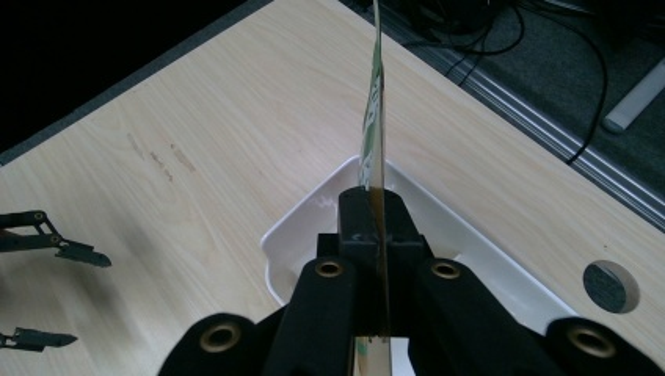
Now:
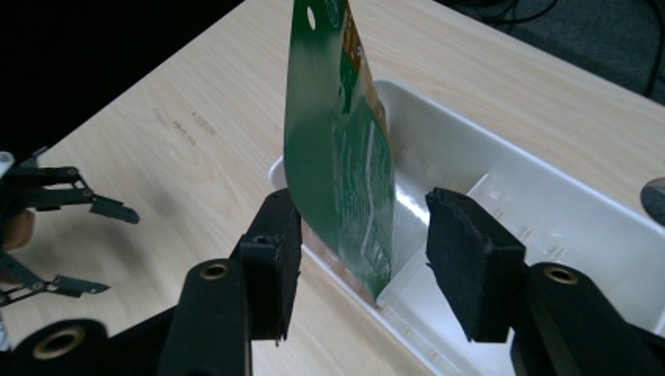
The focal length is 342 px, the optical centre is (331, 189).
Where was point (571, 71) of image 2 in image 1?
[536, 149]
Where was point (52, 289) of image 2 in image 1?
[12, 344]
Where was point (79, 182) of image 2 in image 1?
[45, 225]
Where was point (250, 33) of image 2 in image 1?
[235, 63]
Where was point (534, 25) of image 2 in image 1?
[499, 60]
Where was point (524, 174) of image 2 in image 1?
[494, 265]
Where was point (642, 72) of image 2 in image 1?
[586, 117]
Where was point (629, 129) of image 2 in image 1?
[579, 211]
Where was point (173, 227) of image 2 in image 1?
[145, 270]
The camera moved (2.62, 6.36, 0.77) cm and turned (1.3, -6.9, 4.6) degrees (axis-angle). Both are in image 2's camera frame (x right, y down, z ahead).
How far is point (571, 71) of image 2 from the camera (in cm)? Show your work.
Match in image 1: (536, 149)
Lens distortion: small
Without the rotation = (536, 149) rotated by (-1.3, 6.9, -4.6) degrees = (592, 134)
Parallax in y = 134 - 71 = 63 px
Pixels from centre = 134 - 189 = -55 px
Depth = (focal length * move down - pixels from centre * move ahead) / parallax = (342 * 6.36 - (-55) * 0.77) / 63 = (2175.12 - (-42.35)) / 63 = 2217.47 / 63 = 35.2 cm
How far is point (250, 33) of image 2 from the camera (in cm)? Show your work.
Match in image 1: (235, 63)
Lens distortion: small
Without the rotation = (235, 63) rotated by (-1.3, 6.9, -4.6) degrees = (270, 81)
Parallax in y = 81 - 33 = 48 px
Pixels from centre = 81 - 189 = -108 px
Depth = (focal length * move down - pixels from centre * move ahead) / parallax = (342 * 6.36 - (-108) * 0.77) / 48 = (2175.12 - (-83.16)) / 48 = 2258.28 / 48 = 47.0 cm
